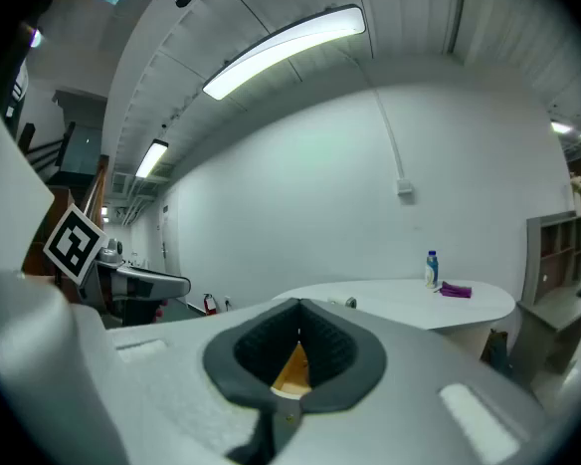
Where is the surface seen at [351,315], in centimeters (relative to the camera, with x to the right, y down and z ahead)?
(3.8, 5.2, 8.4)

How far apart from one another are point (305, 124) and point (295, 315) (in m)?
1.419

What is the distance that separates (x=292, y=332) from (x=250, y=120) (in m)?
1.948

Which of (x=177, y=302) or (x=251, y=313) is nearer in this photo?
(x=251, y=313)

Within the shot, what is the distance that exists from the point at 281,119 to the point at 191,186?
5.426 ft

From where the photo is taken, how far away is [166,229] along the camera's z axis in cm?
254.5

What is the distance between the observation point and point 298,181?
1157 millimetres

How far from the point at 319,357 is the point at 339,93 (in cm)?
160.0

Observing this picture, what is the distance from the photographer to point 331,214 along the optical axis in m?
1.039

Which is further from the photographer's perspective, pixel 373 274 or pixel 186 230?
pixel 186 230

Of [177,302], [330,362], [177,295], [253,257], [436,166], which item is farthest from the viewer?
[177,302]

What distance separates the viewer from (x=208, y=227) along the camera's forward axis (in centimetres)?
176.1

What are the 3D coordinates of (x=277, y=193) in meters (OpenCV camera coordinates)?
(-0.117, -0.331, 1.258)

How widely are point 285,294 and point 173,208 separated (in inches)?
105.27

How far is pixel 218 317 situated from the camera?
8.1 cm

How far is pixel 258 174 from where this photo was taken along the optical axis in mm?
1360

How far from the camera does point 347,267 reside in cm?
98.9

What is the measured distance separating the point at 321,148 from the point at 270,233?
81.8cm

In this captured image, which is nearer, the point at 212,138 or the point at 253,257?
the point at 253,257

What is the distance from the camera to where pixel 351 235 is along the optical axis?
0.976 m

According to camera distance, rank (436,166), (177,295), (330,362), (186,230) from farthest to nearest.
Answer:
(186,230) → (436,166) → (177,295) → (330,362)

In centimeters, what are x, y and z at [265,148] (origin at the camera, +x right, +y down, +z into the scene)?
(-25.3, -80.1, 132.2)

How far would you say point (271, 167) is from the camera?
4.227ft
